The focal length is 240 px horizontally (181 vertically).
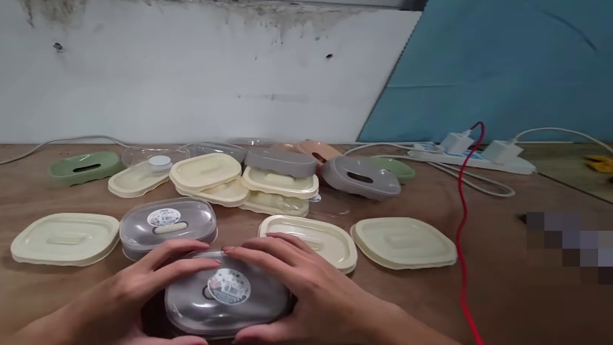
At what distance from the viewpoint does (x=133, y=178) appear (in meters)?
0.393

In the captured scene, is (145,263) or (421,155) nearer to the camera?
(145,263)

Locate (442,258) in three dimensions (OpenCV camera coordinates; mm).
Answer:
(172, 150, 438)

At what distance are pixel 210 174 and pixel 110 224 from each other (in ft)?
0.613

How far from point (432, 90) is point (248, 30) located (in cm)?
50.6

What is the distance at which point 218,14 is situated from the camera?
37.0cm

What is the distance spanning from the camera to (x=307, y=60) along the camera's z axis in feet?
1.675

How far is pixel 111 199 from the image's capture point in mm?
358

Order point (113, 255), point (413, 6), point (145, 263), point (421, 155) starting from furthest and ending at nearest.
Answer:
point (421, 155) > point (413, 6) > point (113, 255) > point (145, 263)

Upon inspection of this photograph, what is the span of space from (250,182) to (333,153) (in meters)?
0.252

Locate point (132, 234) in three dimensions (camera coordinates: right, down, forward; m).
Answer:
(-0.228, 0.116, 0.285)

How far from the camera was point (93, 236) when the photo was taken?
0.291 meters

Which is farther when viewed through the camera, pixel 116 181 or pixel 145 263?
pixel 116 181

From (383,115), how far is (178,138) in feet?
1.816

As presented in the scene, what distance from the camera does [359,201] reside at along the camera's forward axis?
513mm

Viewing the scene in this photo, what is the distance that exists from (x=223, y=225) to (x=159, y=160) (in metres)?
0.226

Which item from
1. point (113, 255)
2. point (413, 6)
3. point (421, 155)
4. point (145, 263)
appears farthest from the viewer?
point (421, 155)

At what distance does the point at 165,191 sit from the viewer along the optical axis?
403mm

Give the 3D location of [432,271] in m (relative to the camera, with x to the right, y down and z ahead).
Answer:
(0.155, 0.170, 0.429)

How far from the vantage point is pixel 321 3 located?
0.461m

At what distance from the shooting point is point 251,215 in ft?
1.345

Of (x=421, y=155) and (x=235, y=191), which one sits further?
(x=421, y=155)

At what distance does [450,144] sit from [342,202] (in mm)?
408
